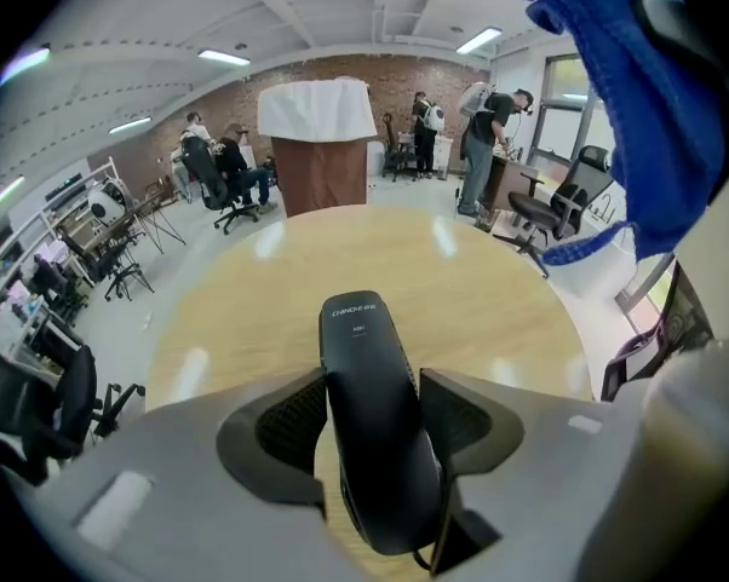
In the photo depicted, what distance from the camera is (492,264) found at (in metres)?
0.267

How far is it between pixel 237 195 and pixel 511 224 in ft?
10.735

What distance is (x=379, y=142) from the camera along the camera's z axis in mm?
2903

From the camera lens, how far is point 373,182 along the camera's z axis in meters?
2.706

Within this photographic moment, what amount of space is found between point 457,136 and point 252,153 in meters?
4.352

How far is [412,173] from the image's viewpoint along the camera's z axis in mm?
2937

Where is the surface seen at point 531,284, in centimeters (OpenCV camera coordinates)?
(27.0, -0.8, 23.4)

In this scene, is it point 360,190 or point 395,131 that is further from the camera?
point 395,131

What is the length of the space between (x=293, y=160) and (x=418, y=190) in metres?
2.409

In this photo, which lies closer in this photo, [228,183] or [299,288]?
[299,288]

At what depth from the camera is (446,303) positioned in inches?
8.76

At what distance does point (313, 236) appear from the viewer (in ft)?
1.073

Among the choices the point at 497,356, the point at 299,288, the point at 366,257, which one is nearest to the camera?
the point at 497,356

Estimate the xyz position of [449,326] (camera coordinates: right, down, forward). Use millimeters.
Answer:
(100, 42, 201)

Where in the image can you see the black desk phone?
[359, 336]

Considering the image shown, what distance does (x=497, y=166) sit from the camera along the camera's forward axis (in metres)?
1.422

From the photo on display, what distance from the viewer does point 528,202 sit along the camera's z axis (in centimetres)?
102.6

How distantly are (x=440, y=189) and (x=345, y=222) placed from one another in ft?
9.741
